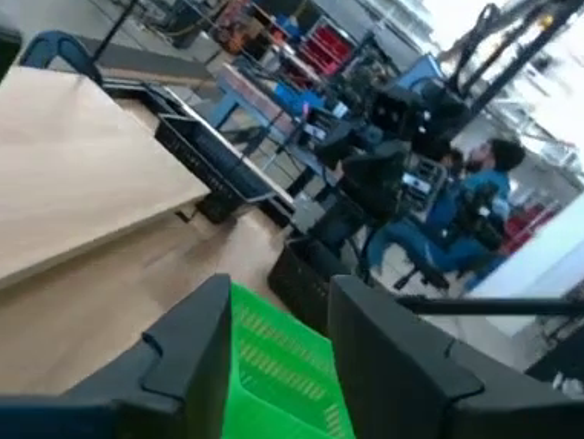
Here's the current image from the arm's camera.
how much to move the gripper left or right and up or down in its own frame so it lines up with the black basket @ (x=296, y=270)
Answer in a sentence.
The sideways and vertical offset from the gripper's axis to the black basket @ (x=296, y=270) is 1.8 in to the right and 7.6 in down.
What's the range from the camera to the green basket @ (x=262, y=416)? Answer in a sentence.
The range from the camera to the green basket @ (x=262, y=416) is 11.8 in.
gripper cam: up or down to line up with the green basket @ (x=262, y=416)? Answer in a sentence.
In the camera picture, the vertical way to aim at the green basket @ (x=262, y=416) is down.
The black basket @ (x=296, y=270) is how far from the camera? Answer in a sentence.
Relative to the camera, the black basket @ (x=296, y=270) sits at a depth of 21.7 in.
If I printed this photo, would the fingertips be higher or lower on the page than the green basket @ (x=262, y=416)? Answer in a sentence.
In the photo, the fingertips appear higher than the green basket @ (x=262, y=416).
